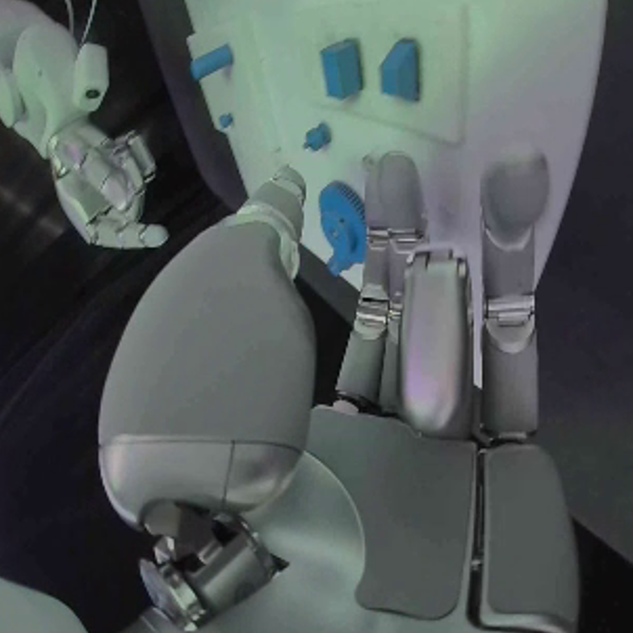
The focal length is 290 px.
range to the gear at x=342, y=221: 21.6 centimetres
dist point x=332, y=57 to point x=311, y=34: 3.9 centimetres
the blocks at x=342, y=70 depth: 11.8 centimetres
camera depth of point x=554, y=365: 15.4 centimetres
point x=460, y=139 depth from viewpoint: 11.3 centimetres
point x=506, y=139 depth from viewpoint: 9.7 centimetres
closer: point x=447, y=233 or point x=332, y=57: point x=332, y=57
